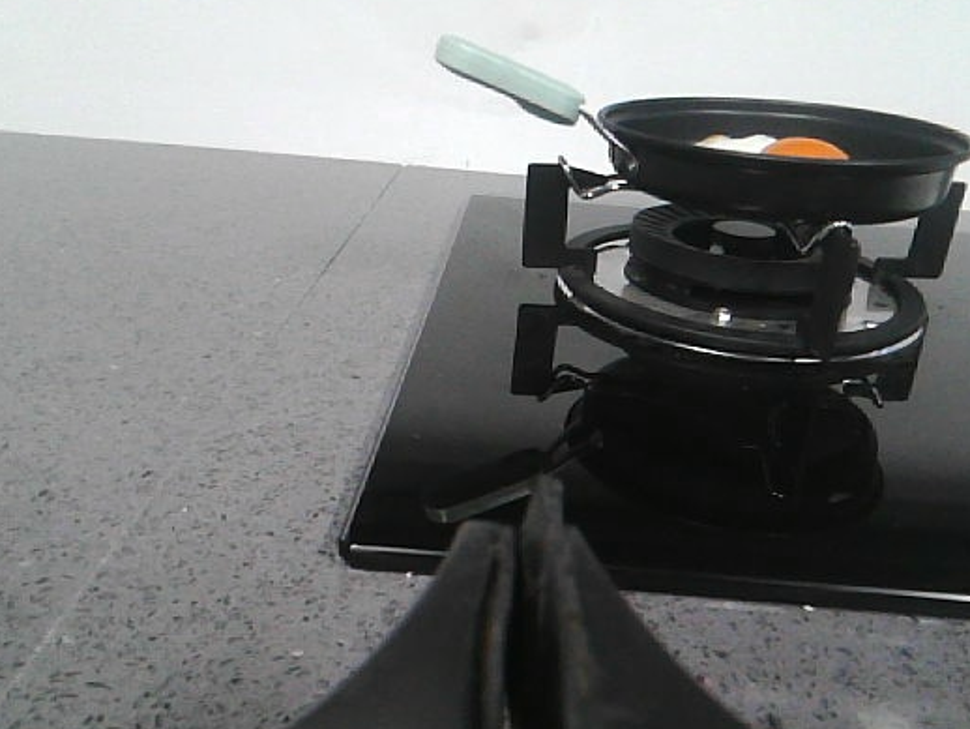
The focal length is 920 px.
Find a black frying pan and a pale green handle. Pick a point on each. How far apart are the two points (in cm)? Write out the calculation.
Black frying pan: at (896, 173), depth ~ 35.2 cm
Pale green handle: at (472, 60), depth ~ 36.2 cm
Offset in the image plane ~ 16.8 cm
Depth offset = 36.2 - 35.2 = 1.0 cm
Total distance = sqrt(offset in the image plane**2 + depth offset**2) = sqrt(16.8**2 + 1.0**2) = 16.8 cm
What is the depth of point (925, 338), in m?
0.435
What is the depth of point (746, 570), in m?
0.254
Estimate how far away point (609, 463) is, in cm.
30.2
